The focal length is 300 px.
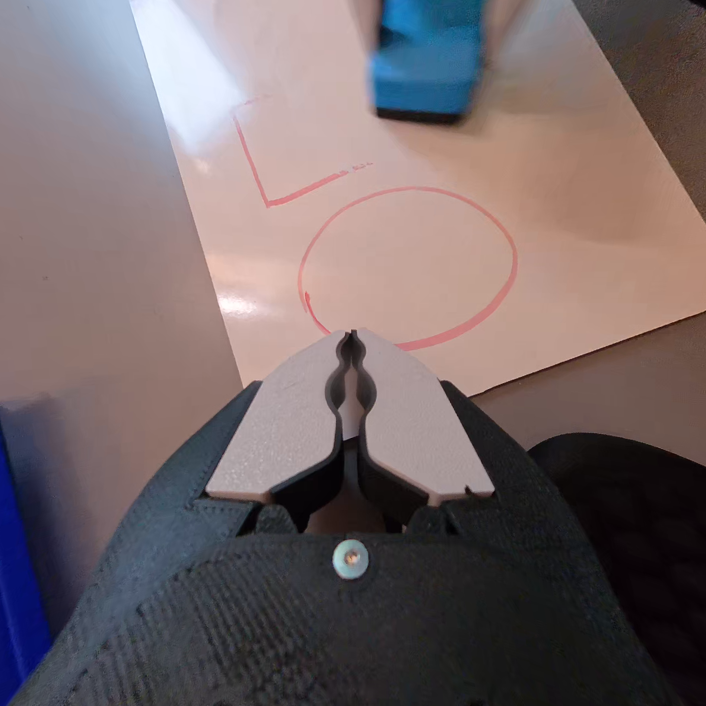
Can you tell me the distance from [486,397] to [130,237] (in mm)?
207

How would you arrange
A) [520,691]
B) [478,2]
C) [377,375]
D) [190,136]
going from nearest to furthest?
[520,691] < [377,375] < [478,2] < [190,136]

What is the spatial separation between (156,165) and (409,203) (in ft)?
0.477

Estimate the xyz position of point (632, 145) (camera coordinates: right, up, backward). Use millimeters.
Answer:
(139, 102, -149)

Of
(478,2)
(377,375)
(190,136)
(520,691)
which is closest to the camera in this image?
(520,691)

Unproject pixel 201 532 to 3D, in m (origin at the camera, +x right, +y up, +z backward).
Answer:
(-0.029, -0.034, -0.057)

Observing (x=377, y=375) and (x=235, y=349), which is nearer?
(x=377, y=375)

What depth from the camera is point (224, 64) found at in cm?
17.7

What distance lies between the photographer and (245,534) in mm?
58

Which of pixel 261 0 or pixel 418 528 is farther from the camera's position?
pixel 261 0

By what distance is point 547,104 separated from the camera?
0.510 ft

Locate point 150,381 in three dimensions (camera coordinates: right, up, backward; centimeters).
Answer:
(-10.4, -1.5, -15.5)

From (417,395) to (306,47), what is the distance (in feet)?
0.691

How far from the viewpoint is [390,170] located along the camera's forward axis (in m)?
0.159

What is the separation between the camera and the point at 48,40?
0.191 meters

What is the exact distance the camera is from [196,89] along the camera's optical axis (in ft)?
0.578

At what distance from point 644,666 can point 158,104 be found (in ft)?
0.920

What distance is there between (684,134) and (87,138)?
0.322 metres

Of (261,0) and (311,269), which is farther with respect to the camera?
(261,0)

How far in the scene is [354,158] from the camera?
161 mm

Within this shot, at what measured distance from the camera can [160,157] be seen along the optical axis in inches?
6.79

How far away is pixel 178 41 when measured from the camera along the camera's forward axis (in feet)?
0.596

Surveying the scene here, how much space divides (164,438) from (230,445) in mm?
102
